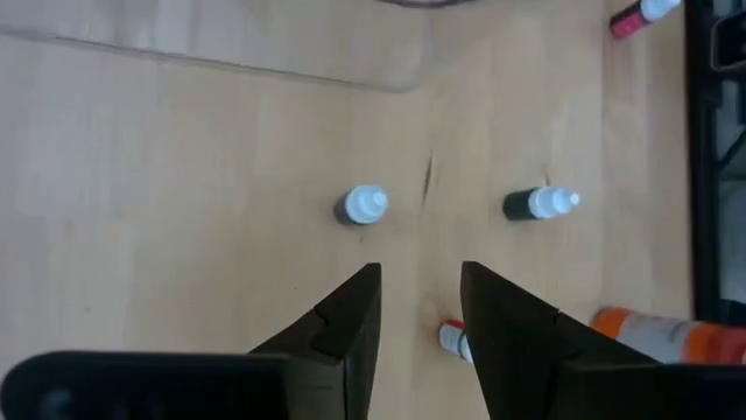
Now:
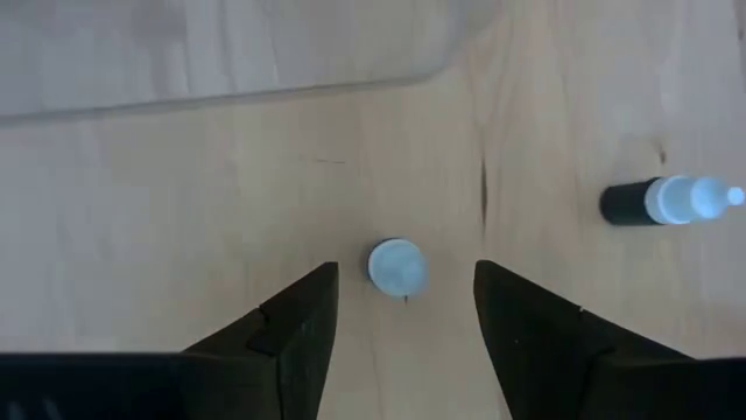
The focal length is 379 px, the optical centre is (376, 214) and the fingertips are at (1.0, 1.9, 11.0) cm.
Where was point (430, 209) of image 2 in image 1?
[389, 183]
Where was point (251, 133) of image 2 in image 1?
[275, 101]
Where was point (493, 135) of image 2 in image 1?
[439, 142]
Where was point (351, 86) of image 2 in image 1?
[351, 84]
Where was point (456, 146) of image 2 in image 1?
[413, 143]
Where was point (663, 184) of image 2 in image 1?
[539, 191]
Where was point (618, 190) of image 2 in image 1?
[515, 195]
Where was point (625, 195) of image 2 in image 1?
[518, 198]
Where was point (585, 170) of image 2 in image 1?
[496, 178]
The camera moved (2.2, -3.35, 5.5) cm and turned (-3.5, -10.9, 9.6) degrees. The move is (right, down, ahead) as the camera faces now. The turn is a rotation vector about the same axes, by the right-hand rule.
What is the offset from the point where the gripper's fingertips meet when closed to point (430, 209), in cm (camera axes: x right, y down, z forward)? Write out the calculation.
Match in image 1: (389, 183)
Lens distortion: small
Corrected for the turn = (389, 183) rotated by (3.5, 10.9, -9.6) degrees = (455, 151)
Parallax in y = 151 - 209 = -58 px
Pixels from centre = 151 - 214 = -63 px
Depth = (focal length * move down - pixels from centre * move ahead) / parallax = (379 * (-3.35) - (-63) * 5.5) / (-58) = (-1269.65 - (-346.5)) / (-58) = -923.15 / (-58) = 15.9 cm
Right of the camera = (x - centre x) * depth / focal length = (430 - 376) * 15.9 / 379 = 2.3 cm
Down from the camera = (y - centre y) * depth / focal length = (209 - 214) * 15.9 / 379 = -0.2 cm
Offset = (right, down, depth) - fingertips = (2.3, -0.2, 15.9) - (1.0, 1.9, 11.0) = (1.3, -2.1, 4.9) cm
Between the fingers? no
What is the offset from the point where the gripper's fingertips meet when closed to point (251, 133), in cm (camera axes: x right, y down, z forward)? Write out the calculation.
Match in image 1: (275, 101)
Lens distortion: small
Corrected for the turn = (275, 101) rotated by (3.5, 10.9, -9.6) degrees = (329, 92)
Parallax in x = 329 - 251 = 78 px
Pixels from centre = 329 - 376 = -47 px
Depth = (focal length * move right - pixels from centre * move ahead) / parallax = (379 * 2.2 - (-47) * 5.5) / 78 = (833.8 - (-258.5)) / 78 = 1092.3 / 78 = 14.0 cm
Right of the camera = (x - centre x) * depth / focal length = (251 - 376) * 14.0 / 379 = -4.6 cm
Down from the camera = (y - centre y) * depth / focal length = (133 - 214) * 14.0 / 379 = -3.0 cm
Offset = (right, down, depth) - fingertips = (-4.6, -3.0, 14.0) - (1.0, 1.9, 11.0) = (-5.6, -4.9, 3.0) cm
Between the fingers? no
